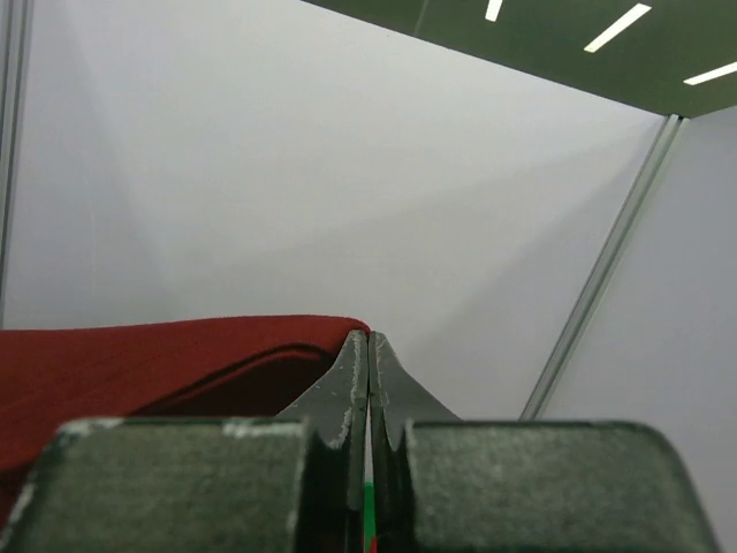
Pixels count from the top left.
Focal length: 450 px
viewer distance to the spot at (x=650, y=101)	1.656 meters
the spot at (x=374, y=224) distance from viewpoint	0.859 meters
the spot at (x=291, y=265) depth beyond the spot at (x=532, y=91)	0.148 meters
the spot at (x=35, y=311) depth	1.044 meters
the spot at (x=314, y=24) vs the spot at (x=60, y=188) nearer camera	The spot at (x=314, y=24)
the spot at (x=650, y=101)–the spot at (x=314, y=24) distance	1.442 meters
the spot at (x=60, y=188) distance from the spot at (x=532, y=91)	0.961 meters
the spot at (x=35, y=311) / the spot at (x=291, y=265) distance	0.652 meters
